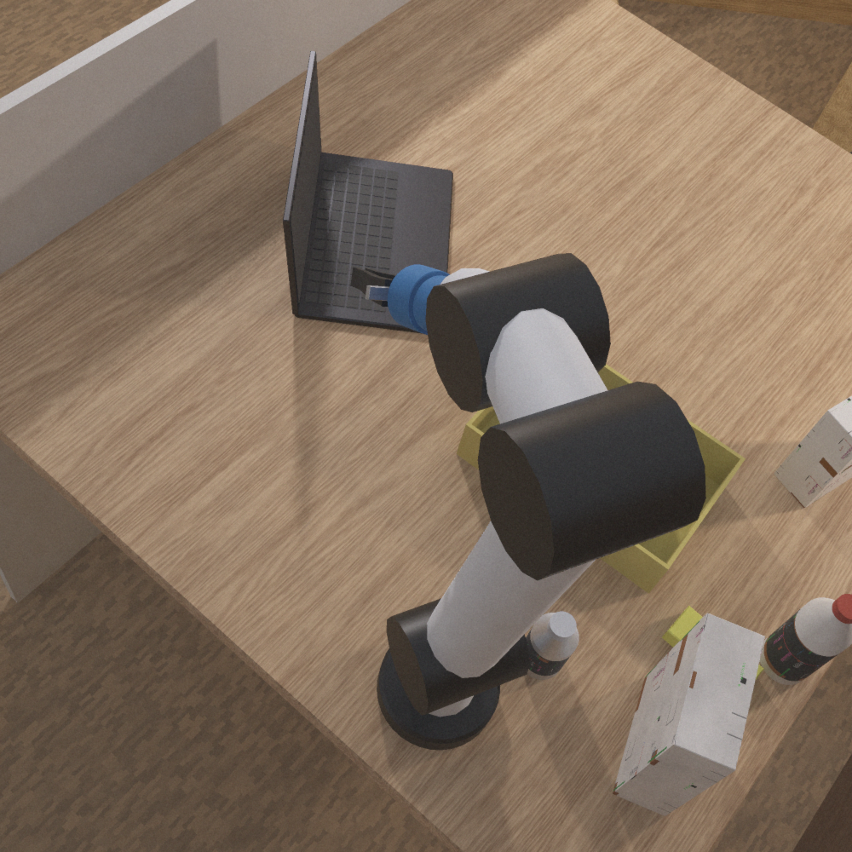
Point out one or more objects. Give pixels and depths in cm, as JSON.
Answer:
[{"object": "bottle", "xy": [808, 640], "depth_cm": 123.1}]

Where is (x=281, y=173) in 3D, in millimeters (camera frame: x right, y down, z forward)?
(-215, -376, 1636)

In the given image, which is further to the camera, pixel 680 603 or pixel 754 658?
pixel 680 603

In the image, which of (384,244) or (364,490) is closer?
(364,490)

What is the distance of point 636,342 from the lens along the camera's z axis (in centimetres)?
156.4

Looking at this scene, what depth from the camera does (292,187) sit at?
1363 millimetres

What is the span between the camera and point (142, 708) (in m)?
2.074

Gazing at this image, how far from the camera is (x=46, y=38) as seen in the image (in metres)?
2.938

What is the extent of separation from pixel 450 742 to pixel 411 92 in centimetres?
104.4

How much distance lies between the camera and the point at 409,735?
47.52 inches

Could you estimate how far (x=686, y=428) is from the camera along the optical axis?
0.710 meters

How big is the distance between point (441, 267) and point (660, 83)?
0.589 meters

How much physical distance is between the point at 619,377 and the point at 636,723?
17.42 inches

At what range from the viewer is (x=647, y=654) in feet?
4.338

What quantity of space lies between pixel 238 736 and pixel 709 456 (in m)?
1.110

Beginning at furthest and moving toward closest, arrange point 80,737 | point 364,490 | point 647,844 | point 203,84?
1. point 80,737
2. point 203,84
3. point 364,490
4. point 647,844

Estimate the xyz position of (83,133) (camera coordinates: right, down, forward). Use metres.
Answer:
(-0.445, -0.380, 1.428)

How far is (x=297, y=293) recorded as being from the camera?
4.827 ft
